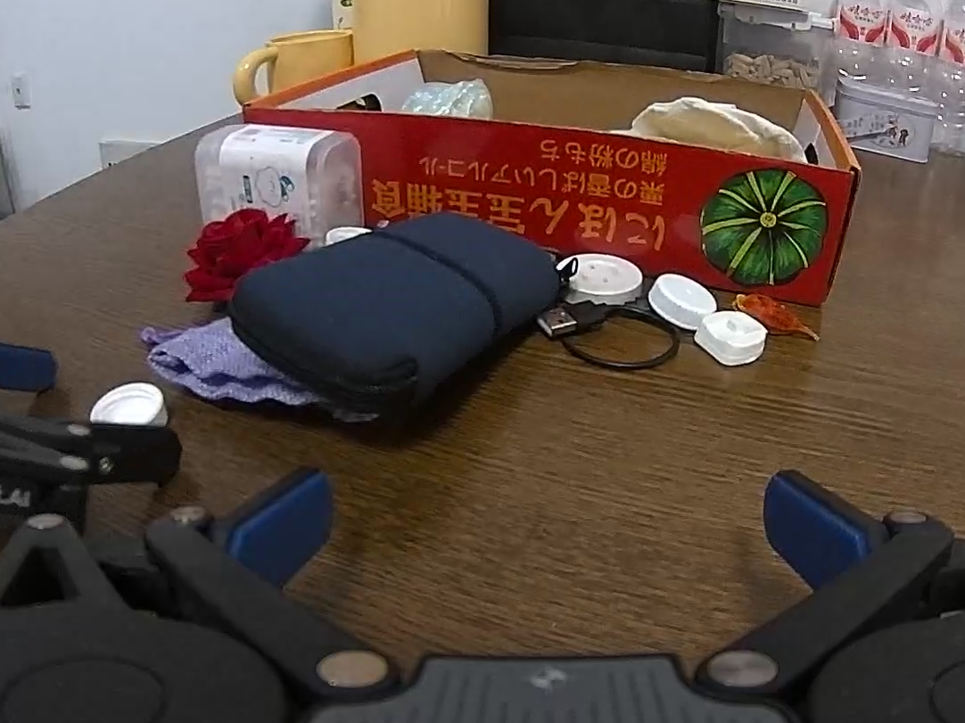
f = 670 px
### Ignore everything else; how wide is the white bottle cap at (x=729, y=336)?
2.7 cm

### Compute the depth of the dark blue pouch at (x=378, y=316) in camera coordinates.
19.0 cm

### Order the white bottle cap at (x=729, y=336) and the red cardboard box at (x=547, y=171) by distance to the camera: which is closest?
the white bottle cap

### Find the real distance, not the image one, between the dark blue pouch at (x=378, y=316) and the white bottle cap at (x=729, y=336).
14.3 cm

